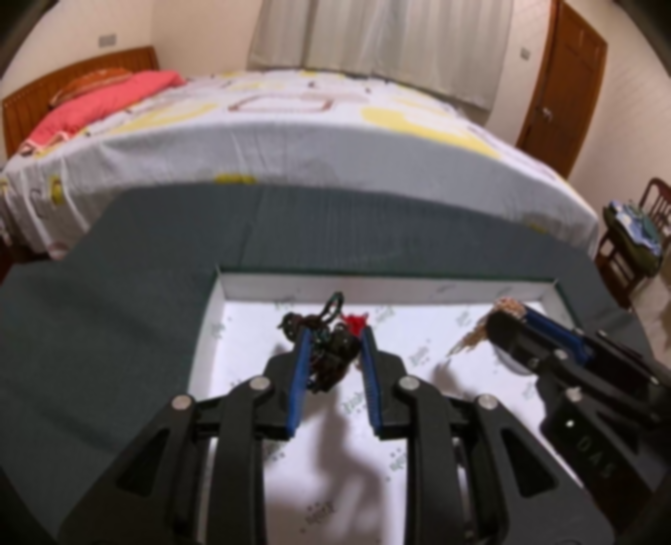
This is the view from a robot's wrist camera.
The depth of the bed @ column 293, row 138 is 13.5in.
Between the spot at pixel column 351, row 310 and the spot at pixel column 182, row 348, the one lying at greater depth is the spot at pixel column 351, row 310.
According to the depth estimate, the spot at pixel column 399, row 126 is 14.3in from the camera.
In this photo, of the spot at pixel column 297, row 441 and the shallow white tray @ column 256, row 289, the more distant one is the shallow white tray @ column 256, row 289.
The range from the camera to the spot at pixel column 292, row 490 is 4.1in.
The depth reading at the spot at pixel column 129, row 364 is 5.3in.
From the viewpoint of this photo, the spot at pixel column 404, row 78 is 49.1in away.
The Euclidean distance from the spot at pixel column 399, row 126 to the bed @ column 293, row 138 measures 6.8in.
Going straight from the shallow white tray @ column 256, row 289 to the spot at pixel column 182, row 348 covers 2.8in.
